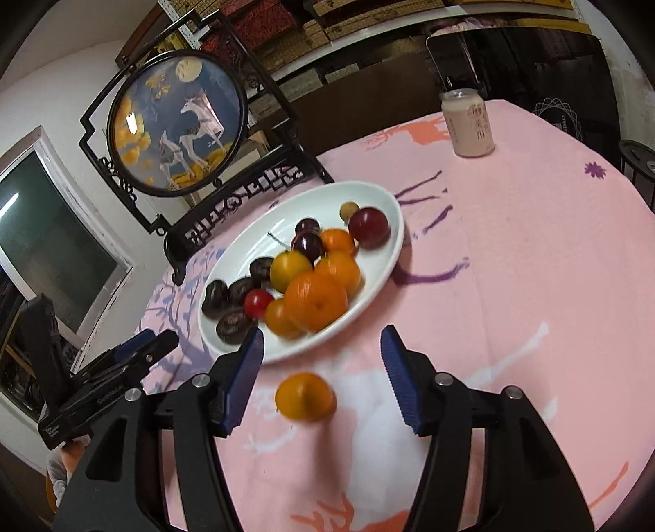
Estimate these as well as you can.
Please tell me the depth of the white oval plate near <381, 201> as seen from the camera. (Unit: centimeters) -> 26.1 cm
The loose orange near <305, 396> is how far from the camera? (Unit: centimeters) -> 14.9 cm
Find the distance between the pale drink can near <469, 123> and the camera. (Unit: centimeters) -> 24.5 cm
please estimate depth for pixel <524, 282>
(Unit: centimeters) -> 14.3 cm
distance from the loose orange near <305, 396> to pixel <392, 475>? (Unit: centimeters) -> 7.8 cm
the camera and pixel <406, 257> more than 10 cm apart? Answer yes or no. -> Yes
